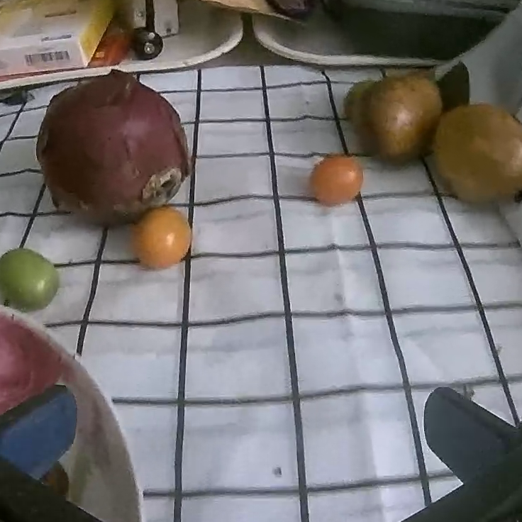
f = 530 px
If a box is put right beside the small dark brown round fruit at pixel <481, 151> on its right-hand side in the picture, is it horizontally closer to the orange at pixel <162, 234> than the small dark brown round fruit at pixel <481, 151> is?
no

Suppose a straight sweep across the picture passes the small green fruit at pixel <24, 276> and then the small dark brown round fruit at pixel <481, 151>. Does it end on the left or right side?
right

Which direction, right or left in the image, do you nudge the orange at pixel <162, 234> to move it farther from the small green fruit at pixel <24, 276>?
right

Treating the picture as a map oriented with north at the top, which is further south: the small dark brown round fruit at pixel <481, 151> or the small green fruit at pixel <24, 276>?
the small green fruit

